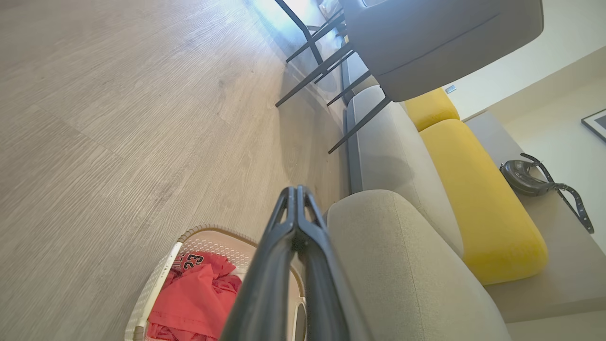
[request] Which has the larger distance to the camera, the spot at <485, 30> or the spot at <258, 31>?
[reply] the spot at <258, 31>
[request] Has the spot at <95, 180> got more than 97 cm of space between it and the camera? Write 1 for yes and 0 for no.
[reply] 0
[request] Do you think the spot at <50, 62> or the spot at <468, 23> is closer to the camera?
[reply] the spot at <50, 62>
